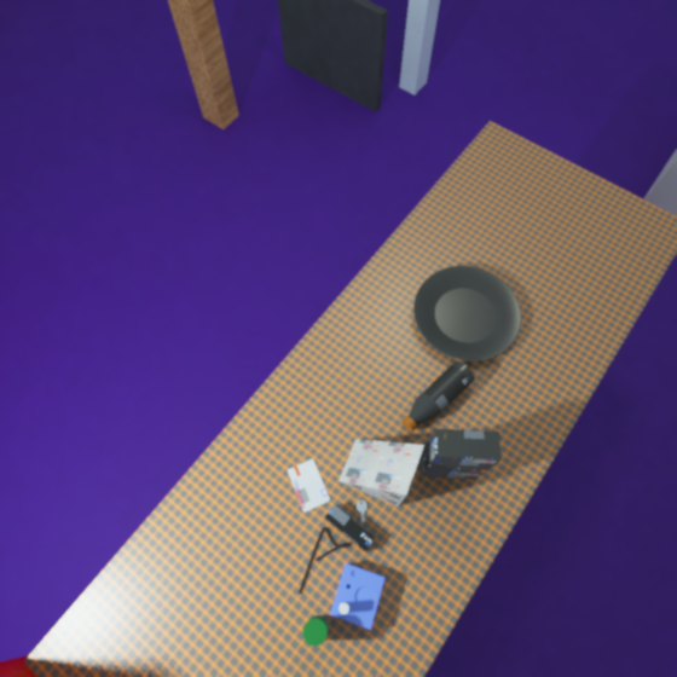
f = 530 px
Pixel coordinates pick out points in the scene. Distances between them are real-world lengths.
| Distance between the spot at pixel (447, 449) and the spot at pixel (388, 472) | 13 cm |
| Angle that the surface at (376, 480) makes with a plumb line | 39 degrees |
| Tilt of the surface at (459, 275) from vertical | 68 degrees |
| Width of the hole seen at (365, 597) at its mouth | 4 cm |
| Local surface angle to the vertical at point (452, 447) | 90 degrees |
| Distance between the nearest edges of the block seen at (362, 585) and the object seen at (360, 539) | 3 cm |
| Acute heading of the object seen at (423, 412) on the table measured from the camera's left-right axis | 43 degrees |
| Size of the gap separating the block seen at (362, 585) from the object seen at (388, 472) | 13 cm |
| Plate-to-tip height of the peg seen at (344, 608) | 4 cm |
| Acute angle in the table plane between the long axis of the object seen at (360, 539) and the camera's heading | 50 degrees |
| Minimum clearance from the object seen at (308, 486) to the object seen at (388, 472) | 3 cm |
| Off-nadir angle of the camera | 24 degrees |
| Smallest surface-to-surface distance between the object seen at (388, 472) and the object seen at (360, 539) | 5 cm |
